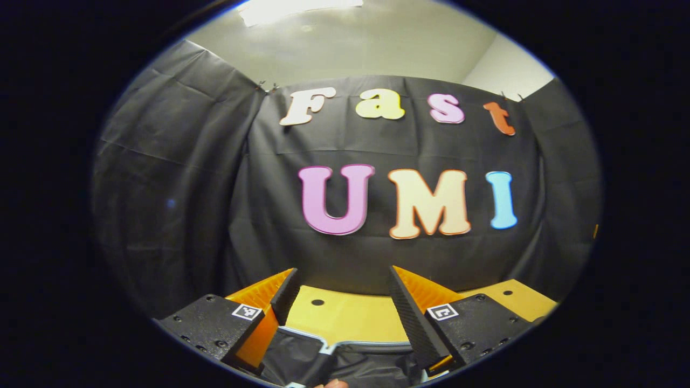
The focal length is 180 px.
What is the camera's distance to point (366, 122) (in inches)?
27.35

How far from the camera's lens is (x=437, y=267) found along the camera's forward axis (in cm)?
57.6

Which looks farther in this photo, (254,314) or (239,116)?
(239,116)

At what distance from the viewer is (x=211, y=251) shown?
2.046 ft

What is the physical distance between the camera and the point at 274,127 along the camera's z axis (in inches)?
30.70

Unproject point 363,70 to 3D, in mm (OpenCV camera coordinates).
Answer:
(120, -916, 811)

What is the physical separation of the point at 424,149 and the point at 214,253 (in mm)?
1126

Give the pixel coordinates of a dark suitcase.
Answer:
(307, 361)

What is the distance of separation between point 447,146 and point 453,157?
62mm

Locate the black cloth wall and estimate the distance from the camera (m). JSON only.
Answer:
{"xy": [377, 253], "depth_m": 0.638}

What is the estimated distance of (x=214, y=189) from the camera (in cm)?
64.2

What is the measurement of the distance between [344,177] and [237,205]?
1.870 feet

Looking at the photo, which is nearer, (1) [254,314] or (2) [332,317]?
(1) [254,314]

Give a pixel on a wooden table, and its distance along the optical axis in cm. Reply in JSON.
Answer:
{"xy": [350, 318], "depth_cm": 45.1}

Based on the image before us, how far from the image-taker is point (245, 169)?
777 millimetres

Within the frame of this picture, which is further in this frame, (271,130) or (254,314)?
(271,130)

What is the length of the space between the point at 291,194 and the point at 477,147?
0.89 m

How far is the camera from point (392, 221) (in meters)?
0.63

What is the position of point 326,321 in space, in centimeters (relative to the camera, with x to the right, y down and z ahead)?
(-5.9, 46.4, 42.7)

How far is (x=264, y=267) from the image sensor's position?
740 mm
